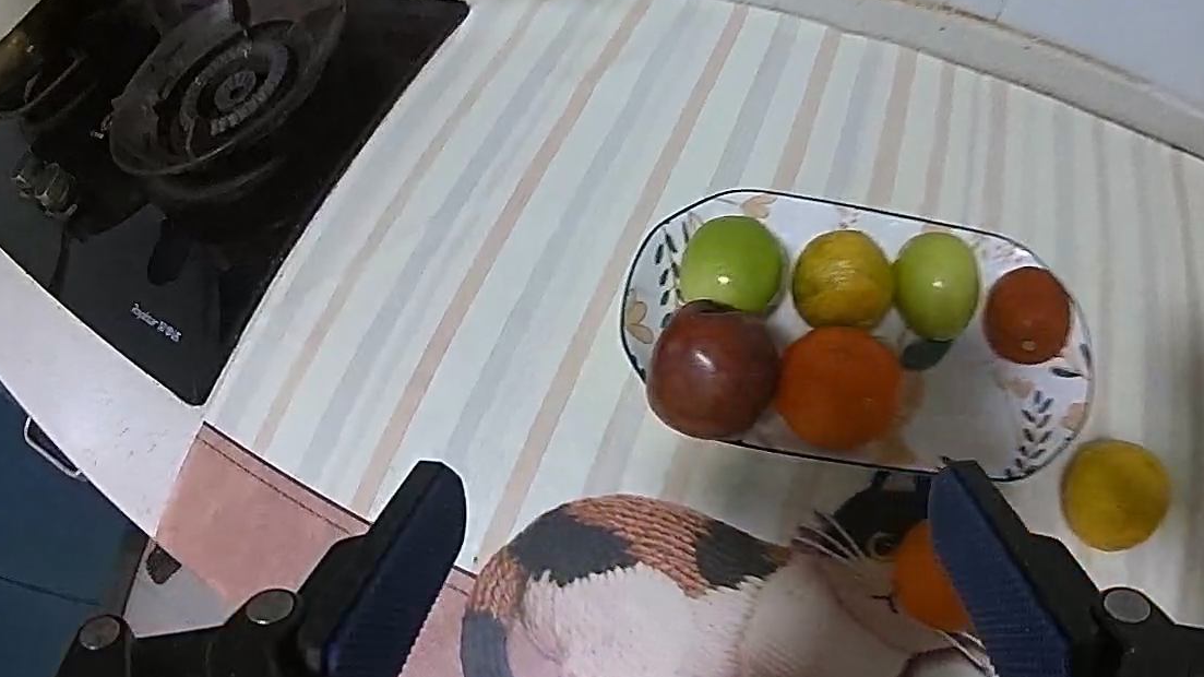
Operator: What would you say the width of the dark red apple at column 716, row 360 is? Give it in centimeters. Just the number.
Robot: 5.8
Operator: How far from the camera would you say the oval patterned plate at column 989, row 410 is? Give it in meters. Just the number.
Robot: 0.356
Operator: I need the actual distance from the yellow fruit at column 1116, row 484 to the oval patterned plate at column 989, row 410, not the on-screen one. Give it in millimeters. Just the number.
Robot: 89
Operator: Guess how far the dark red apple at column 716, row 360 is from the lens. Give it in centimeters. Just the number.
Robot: 29.2
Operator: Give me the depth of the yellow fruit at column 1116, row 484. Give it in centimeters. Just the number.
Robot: 29.0
